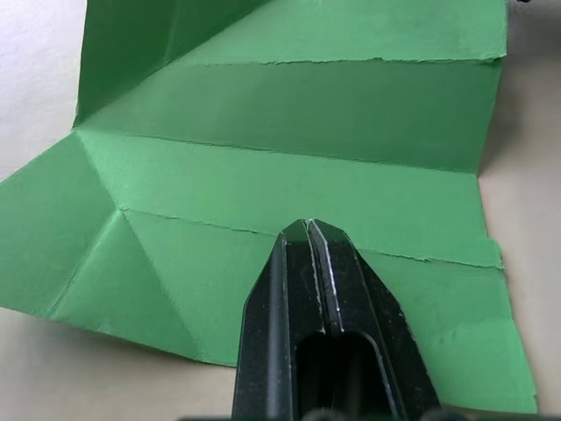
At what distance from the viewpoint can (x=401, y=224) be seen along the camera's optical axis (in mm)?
106

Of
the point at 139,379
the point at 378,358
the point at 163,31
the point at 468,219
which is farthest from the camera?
the point at 163,31

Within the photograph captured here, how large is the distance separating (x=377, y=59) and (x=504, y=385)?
101 mm

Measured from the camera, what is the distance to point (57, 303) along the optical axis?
91 mm

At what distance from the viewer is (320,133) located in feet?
0.405

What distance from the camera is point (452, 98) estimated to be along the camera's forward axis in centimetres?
11.4

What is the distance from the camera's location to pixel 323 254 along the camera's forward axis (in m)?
0.075

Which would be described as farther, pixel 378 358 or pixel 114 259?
pixel 114 259

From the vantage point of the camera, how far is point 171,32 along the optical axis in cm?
13.1

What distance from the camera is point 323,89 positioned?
122mm

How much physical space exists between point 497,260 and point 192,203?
3.71 inches

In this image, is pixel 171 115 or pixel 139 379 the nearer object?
pixel 139 379

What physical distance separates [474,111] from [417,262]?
0.189 feet

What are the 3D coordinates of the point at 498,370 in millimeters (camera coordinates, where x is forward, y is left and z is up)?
(81, -52, -38)

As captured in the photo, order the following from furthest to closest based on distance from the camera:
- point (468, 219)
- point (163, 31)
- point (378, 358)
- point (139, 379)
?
point (163, 31), point (468, 219), point (139, 379), point (378, 358)

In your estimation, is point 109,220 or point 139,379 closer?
point 139,379

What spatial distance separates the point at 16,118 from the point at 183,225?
87 millimetres

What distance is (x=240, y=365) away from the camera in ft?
0.184

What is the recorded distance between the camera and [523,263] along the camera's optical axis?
3.78 inches

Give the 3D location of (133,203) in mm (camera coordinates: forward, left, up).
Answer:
(114, 49, 2)

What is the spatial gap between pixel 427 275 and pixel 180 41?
12.0cm

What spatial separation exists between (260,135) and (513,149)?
0.290 feet

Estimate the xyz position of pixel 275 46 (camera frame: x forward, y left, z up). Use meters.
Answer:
(0.125, 0.002, 0.060)
